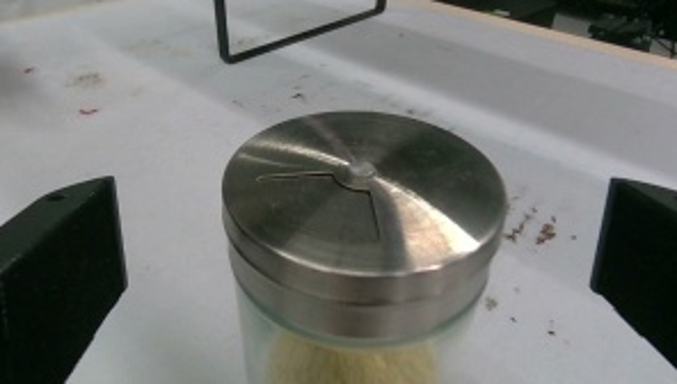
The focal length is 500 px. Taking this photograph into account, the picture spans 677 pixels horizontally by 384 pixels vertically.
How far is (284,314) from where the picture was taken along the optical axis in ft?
0.260

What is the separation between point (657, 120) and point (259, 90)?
0.262 m

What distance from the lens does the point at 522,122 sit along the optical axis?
317mm

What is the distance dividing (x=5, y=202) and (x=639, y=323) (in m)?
0.257

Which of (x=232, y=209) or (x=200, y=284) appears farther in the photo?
(x=200, y=284)

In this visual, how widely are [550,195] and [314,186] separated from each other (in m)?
0.203

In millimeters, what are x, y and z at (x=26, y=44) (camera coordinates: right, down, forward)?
(-266, -126, 401)

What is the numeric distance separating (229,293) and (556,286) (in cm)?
13.0

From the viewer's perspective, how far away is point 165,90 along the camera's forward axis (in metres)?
0.338

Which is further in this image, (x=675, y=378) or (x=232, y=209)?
(x=675, y=378)

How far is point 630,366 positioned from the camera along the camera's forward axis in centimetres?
17.8

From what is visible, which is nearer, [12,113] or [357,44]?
[12,113]

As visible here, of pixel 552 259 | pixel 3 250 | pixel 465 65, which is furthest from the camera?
pixel 465 65

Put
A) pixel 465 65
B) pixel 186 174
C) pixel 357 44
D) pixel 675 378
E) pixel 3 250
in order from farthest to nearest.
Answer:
pixel 357 44, pixel 465 65, pixel 186 174, pixel 675 378, pixel 3 250

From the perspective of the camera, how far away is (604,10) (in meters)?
2.628

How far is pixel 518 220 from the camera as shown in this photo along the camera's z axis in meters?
0.239

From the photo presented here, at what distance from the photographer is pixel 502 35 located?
0.453 m

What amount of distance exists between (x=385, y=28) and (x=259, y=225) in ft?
1.361

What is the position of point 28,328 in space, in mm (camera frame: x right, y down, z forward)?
(-40, 18, 63)

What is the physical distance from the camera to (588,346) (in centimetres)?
18.4

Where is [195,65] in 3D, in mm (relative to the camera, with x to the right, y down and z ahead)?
(-111, -98, 374)

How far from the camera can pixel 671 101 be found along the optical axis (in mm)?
352
